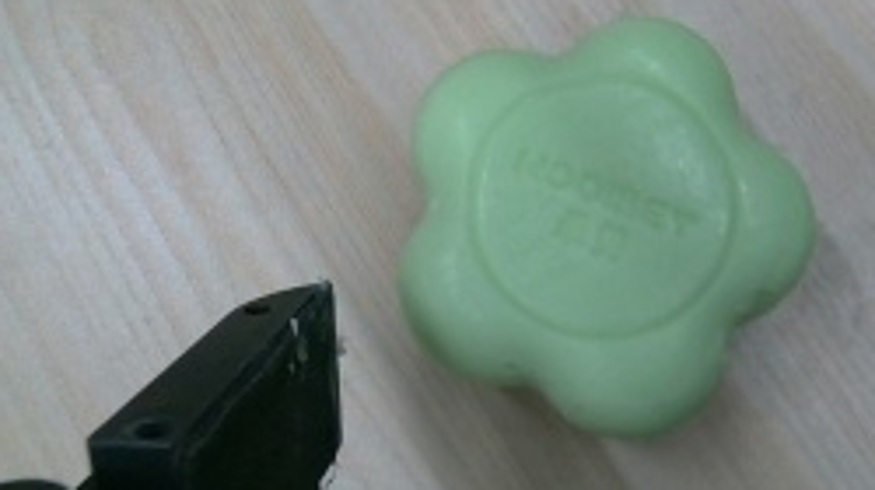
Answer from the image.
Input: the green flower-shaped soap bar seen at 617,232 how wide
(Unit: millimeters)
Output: 59 mm
